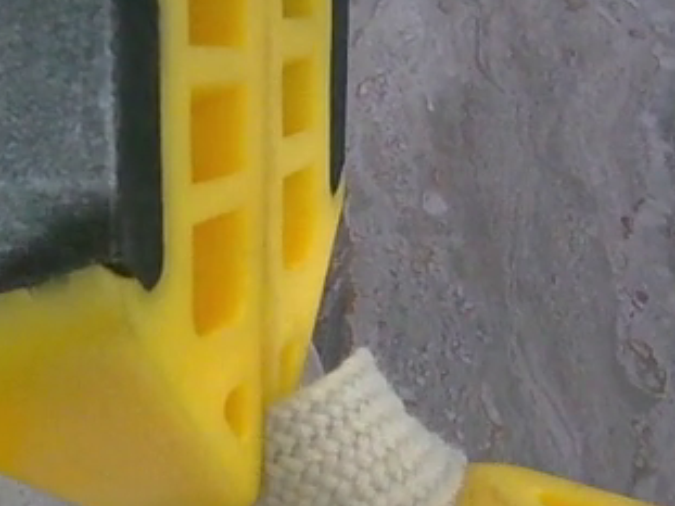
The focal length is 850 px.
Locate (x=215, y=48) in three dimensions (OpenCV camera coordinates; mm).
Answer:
(-10, -16, 66)

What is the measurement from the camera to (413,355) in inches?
11.89

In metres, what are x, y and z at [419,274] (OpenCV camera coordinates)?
(0.029, 0.008, 0.321)

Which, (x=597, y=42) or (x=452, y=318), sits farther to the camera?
(x=597, y=42)

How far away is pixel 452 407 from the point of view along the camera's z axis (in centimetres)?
29.5

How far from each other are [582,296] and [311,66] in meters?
0.267

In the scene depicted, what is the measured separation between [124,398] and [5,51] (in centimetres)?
2.8

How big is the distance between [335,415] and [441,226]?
0.837 ft

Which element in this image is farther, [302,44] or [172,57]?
[302,44]

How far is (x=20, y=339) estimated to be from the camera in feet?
0.199

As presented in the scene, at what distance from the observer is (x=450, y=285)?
1.057ft

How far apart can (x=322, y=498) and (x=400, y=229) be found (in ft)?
0.819

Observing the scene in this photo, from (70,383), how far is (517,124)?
0.337 m

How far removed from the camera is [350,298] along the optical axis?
30.6 centimetres

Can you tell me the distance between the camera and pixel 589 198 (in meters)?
0.367

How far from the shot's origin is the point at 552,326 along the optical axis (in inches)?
12.82

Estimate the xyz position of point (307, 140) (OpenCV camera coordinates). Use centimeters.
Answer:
(-0.3, -1.2, 8.9)

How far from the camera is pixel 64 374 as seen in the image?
0.062 meters

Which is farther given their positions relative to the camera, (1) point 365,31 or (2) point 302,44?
(1) point 365,31

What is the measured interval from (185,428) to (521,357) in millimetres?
258

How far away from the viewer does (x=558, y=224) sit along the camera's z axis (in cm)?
35.5

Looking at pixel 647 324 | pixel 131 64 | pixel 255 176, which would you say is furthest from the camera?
pixel 647 324

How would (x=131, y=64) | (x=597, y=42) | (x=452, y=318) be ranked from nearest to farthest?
(x=131, y=64) < (x=452, y=318) < (x=597, y=42)
